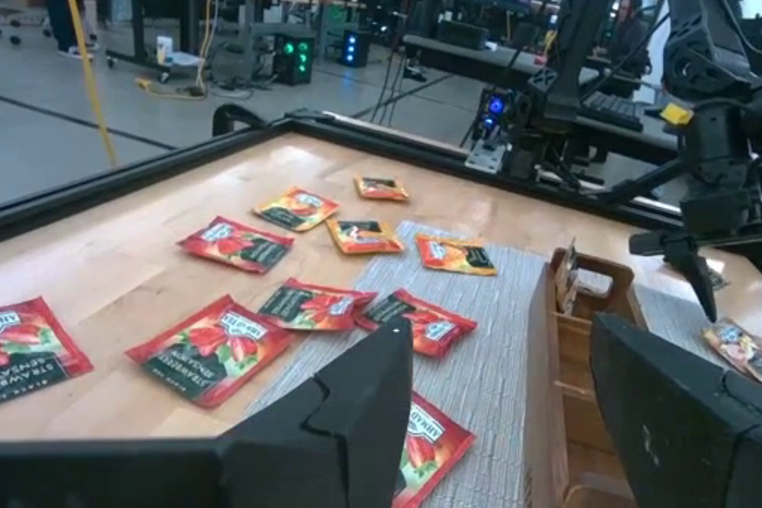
In the gripper frame, the vertical correction needed to align with the red sachets at (x=217, y=345) is 4.2 in down.
The approach-axis offset between the TCP and the red sachets at (x=217, y=345) is 6.5 in.
Relative to the jaws, the side-to-side position of the red sachets at (x=217, y=345) is 6.2 in left.
